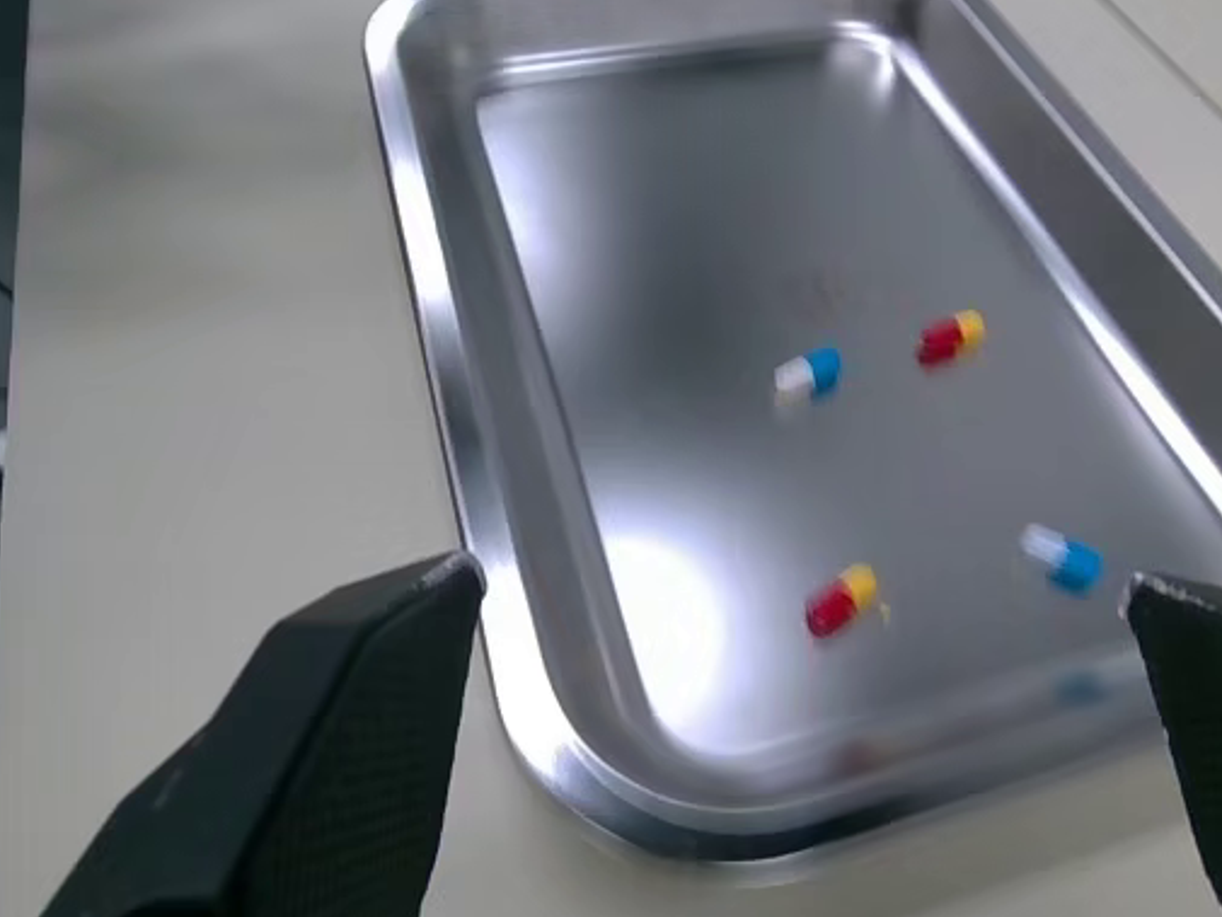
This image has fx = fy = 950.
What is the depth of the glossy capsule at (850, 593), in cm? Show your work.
Actual span ~ 2.0 cm
Opposite edges: (809, 626), (874, 575)
Span in the image = sqrt((874 - 809)**2 + (626 - 575)**2) = 83 px
Depth = focal length * actual span / span in the image = 950 * 2.0 / 83 = 22.9 cm
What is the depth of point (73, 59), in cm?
30.6
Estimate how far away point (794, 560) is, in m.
0.22
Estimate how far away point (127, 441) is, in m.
0.23
